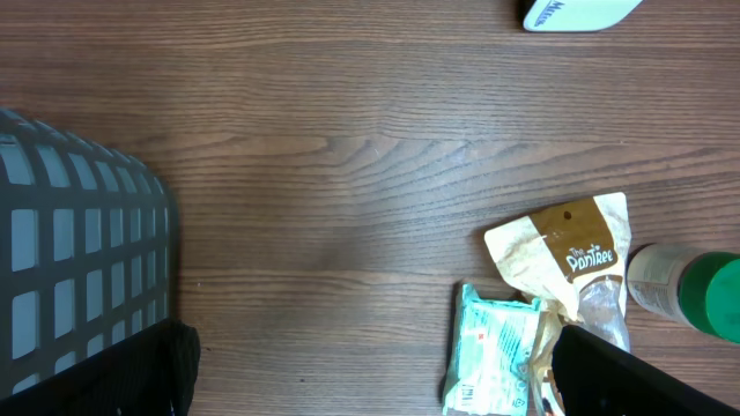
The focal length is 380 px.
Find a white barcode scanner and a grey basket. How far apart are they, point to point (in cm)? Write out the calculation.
White barcode scanner: pixel (602, 17), depth ≈ 31.9 cm
Grey basket: pixel (88, 218), depth ≈ 19.7 cm
Offset across the image ≈ 38.8 cm
Depth offset = 31.9 − 19.7 = 12.2 cm
Distance = √(offset across the image² + depth offset²) = √(38.8² + 12.2²) = 40.7 cm
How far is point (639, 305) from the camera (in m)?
0.356
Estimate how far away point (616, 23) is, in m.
0.350
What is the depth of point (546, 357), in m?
0.311
